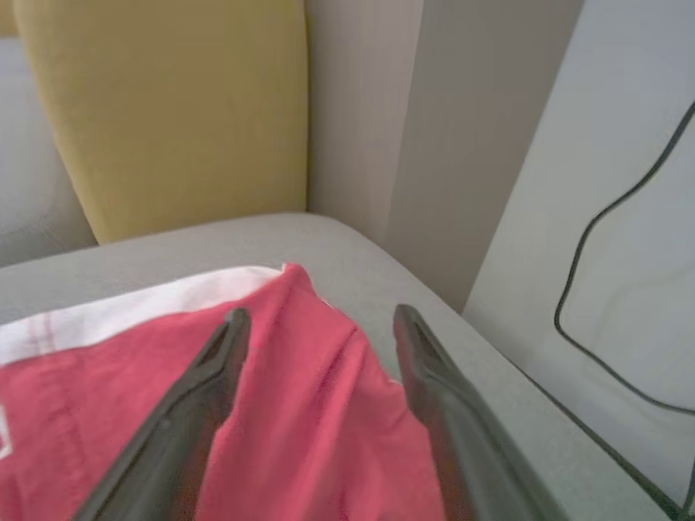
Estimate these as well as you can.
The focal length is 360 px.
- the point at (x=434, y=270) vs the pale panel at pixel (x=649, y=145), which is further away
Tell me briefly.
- The point at (x=434, y=270) is the farther one.
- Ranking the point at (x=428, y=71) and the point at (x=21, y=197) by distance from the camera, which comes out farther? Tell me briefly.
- It would be the point at (x=21, y=197).
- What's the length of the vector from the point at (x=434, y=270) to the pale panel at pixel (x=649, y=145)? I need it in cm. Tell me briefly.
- Around 27.7 cm, point to point.
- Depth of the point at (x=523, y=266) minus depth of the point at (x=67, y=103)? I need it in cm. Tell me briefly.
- The gap is 20.7 cm.
